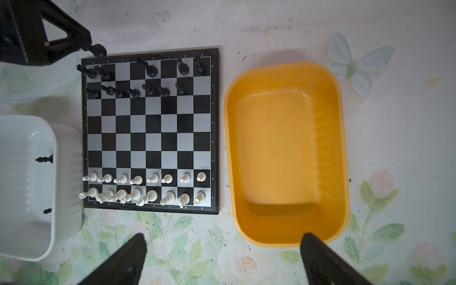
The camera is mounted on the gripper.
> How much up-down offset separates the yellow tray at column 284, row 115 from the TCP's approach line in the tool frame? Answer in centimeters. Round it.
up by 1
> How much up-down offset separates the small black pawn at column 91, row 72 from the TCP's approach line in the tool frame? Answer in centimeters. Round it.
up by 7
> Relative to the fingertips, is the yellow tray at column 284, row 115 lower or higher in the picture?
higher
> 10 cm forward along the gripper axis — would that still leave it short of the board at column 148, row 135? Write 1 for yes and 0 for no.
1
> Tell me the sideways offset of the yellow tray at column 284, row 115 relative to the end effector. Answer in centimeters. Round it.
right by 11
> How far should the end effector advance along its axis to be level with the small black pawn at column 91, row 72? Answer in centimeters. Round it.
28
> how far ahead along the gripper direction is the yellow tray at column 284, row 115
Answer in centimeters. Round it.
22
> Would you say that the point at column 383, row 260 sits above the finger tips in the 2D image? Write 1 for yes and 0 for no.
0
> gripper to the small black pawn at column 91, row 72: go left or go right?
left
